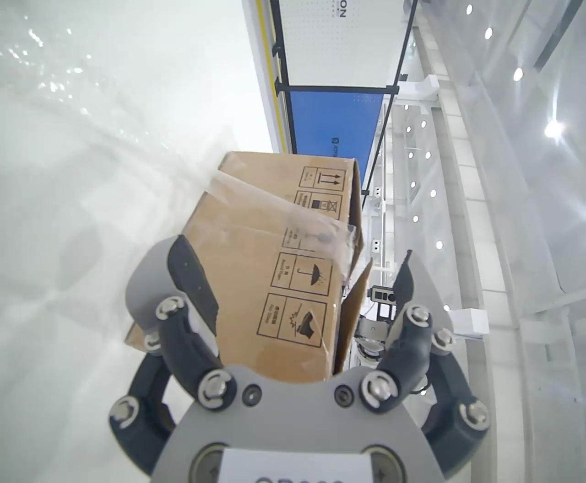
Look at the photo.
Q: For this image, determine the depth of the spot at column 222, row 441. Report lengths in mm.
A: 50 mm
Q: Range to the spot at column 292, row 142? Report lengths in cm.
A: 279.1 cm
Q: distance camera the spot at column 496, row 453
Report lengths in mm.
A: 3219 mm
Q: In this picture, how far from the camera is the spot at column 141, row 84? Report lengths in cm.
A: 15.4 cm
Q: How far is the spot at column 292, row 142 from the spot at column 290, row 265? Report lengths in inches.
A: 114.2 in
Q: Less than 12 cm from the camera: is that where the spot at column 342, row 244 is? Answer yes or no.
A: no
